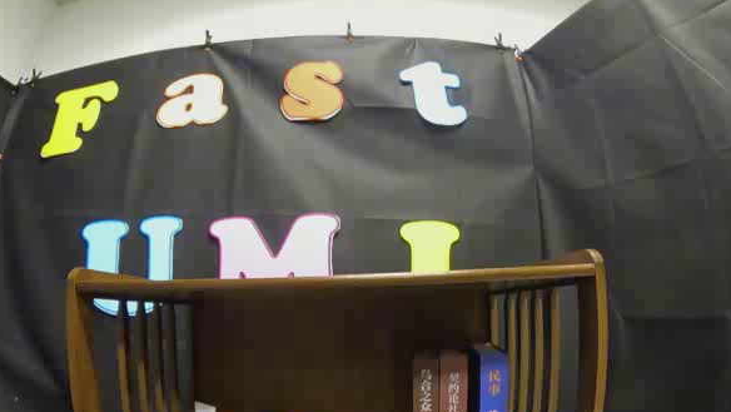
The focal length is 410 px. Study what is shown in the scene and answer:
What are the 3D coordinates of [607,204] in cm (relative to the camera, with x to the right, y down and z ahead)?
(63.4, -3.3, 94.3)

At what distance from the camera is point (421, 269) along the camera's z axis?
3.271 feet

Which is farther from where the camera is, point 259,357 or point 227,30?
point 227,30

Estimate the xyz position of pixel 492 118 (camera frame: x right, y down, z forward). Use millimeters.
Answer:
(395, -324, 1216)

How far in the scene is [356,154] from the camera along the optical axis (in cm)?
111.8

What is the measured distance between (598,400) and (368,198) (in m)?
0.82

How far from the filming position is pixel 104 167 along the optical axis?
1054mm

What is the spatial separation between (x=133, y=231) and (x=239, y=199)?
31.7cm

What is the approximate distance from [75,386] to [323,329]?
1.421 feet

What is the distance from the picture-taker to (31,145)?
3.466 feet

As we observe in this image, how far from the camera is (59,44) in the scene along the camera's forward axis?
140.6cm

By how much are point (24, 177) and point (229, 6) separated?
3.603ft

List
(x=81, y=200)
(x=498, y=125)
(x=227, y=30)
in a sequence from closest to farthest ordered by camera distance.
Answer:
1. (x=81, y=200)
2. (x=498, y=125)
3. (x=227, y=30)

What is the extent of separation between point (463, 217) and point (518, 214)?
6.58 inches

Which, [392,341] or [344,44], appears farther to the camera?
[344,44]

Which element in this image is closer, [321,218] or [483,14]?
[321,218]

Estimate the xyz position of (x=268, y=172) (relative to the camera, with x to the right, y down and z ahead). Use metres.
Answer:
(-0.256, -0.109, 1.078)

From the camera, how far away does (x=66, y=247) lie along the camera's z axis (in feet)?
3.13

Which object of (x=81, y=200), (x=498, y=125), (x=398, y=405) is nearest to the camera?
(x=398, y=405)

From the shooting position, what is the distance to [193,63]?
123.2 cm

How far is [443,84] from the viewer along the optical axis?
1.25 meters

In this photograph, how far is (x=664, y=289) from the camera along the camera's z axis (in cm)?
72.3

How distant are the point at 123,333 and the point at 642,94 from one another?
124.1 centimetres
